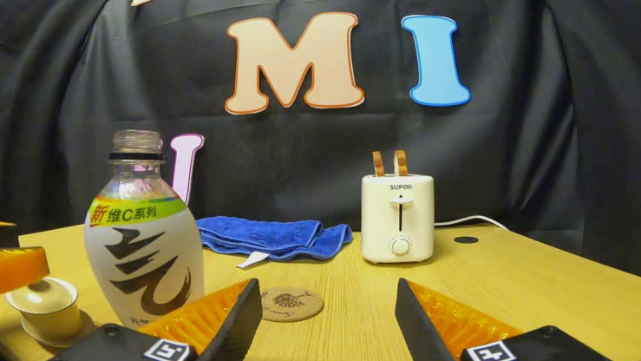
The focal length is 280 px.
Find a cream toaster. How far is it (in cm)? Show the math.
Location: (395, 217)
Opposite edges: (361, 207), (434, 207)
Apparent span = 434 - 361 = 73 px
True span ~ 9.8 cm
Depth = focal length * true span / apparent span = 280 * 9.8 / 73 = 37.6 cm
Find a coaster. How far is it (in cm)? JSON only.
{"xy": [293, 303], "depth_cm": 26.6}
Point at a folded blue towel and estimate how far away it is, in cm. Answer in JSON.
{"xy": [274, 235], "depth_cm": 46.7}
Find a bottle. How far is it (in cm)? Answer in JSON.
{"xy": [144, 246], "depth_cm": 8.9}
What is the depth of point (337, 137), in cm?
56.7
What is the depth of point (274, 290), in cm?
29.8
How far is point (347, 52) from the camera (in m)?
0.549
